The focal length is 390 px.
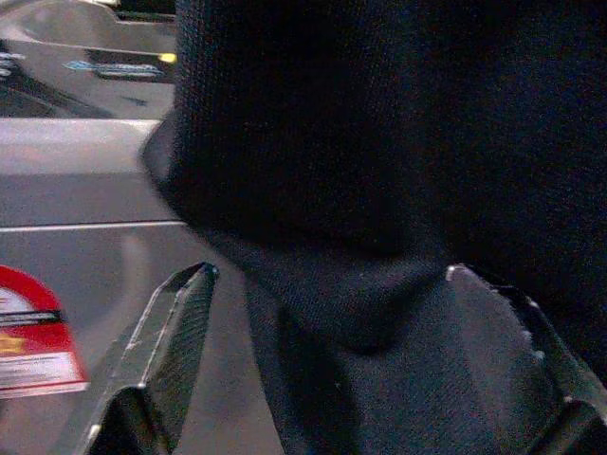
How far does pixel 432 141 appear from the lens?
0.301ft

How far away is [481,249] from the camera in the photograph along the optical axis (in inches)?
4.00

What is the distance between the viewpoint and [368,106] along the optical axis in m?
0.086

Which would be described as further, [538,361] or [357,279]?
[357,279]

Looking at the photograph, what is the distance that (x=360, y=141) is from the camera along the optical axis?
0.319ft

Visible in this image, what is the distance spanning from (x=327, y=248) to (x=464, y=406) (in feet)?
0.180

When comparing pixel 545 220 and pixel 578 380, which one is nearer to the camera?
pixel 578 380

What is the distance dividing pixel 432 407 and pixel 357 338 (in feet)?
0.099

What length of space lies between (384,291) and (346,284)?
0.011m

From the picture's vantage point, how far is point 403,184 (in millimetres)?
99

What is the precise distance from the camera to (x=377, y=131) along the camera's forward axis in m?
0.091

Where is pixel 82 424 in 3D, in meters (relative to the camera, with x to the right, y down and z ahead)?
(-0.034, 0.031, 0.061)

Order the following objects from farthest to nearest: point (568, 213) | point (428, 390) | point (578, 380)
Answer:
point (428, 390), point (568, 213), point (578, 380)

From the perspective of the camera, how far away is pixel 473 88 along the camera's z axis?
0.089 metres

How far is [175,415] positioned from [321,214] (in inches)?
2.37

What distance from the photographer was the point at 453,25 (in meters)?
0.075

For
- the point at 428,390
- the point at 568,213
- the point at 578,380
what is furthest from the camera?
the point at 428,390

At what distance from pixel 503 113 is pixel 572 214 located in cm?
2.9

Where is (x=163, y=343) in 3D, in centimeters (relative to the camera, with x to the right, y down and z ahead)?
(-2.7, 2.3, 7.4)

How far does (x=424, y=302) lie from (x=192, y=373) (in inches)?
2.48

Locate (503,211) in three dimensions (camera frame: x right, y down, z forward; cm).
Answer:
(5.3, -0.4, 10.2)

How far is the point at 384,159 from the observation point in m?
0.097
